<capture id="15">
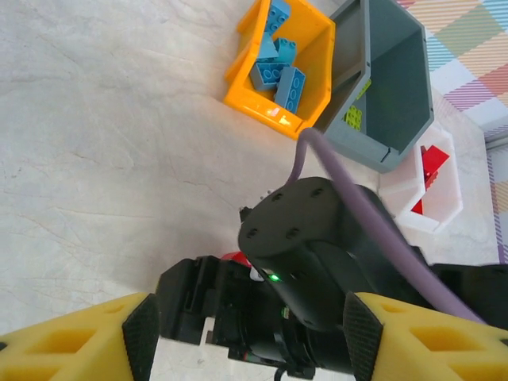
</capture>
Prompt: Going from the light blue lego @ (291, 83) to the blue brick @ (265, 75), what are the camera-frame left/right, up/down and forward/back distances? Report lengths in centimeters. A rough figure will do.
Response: 3 cm to the left / 2 cm up / 1 cm forward

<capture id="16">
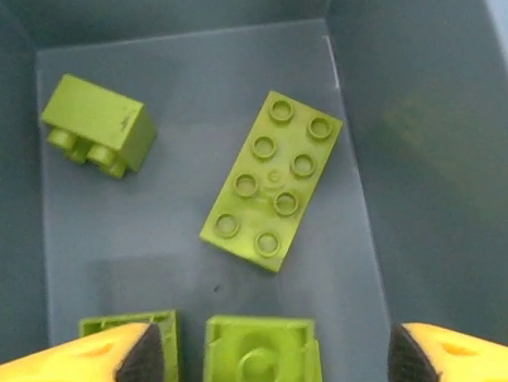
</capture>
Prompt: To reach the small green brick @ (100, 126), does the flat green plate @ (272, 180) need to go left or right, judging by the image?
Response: left

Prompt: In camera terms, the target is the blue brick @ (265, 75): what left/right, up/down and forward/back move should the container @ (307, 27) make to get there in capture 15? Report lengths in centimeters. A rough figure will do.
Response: 6 cm to the left / 8 cm down / 2 cm back

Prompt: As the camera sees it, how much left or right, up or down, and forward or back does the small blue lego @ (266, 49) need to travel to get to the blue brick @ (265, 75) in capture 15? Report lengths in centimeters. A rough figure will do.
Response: 0 cm to the left / 3 cm down / 0 cm forward

